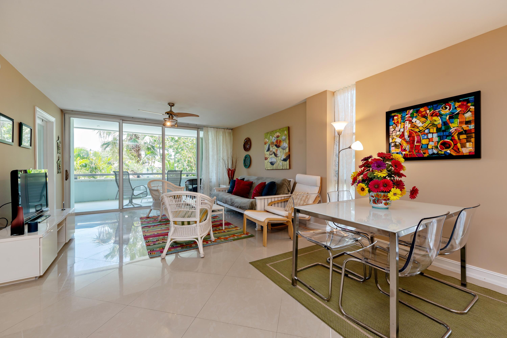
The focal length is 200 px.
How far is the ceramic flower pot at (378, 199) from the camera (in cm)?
188.0
